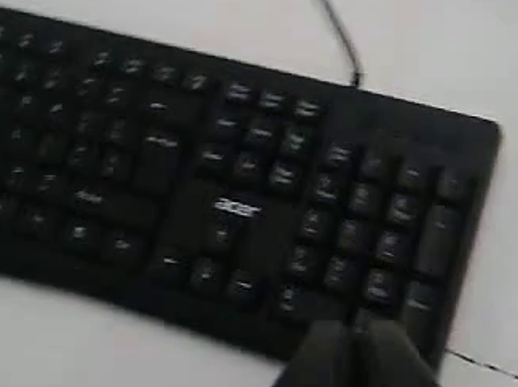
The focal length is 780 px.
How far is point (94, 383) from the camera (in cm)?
38.1
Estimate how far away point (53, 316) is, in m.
0.398
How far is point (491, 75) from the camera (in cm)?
42.3
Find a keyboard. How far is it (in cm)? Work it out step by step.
Location: (238, 203)
Edges: (109, 301), (169, 46)
Span in pixels = √((169 − 109)² + (301 − 46)²) = 262 px
Actual span ≈ 14.3 cm
Depth = focal length × actual span ÷ span in pixels = 780 × 14.3 ÷ 262 = 42.6 cm
